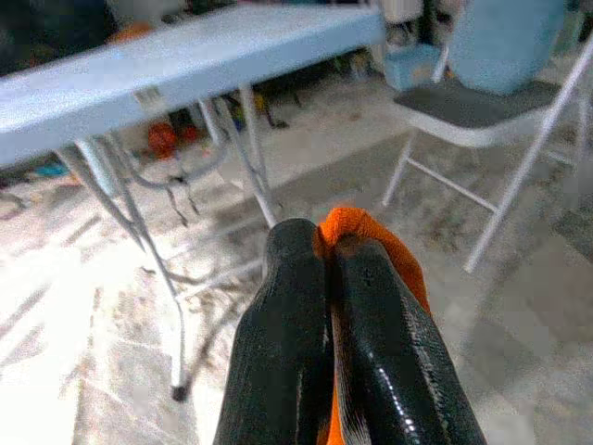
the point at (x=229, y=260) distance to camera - 1.254 m
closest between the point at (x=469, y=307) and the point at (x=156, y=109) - the point at (x=156, y=109)
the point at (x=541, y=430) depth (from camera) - 0.718 m
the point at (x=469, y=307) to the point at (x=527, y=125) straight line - 0.459 m
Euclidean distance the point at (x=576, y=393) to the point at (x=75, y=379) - 1.198 m
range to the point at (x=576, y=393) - 0.757 m
